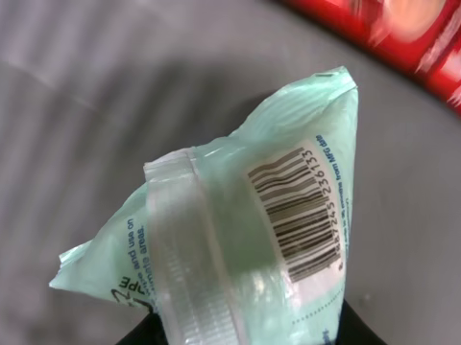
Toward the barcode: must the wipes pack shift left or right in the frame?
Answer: right
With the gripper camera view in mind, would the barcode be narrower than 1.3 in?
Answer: yep
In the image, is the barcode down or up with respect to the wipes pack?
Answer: up
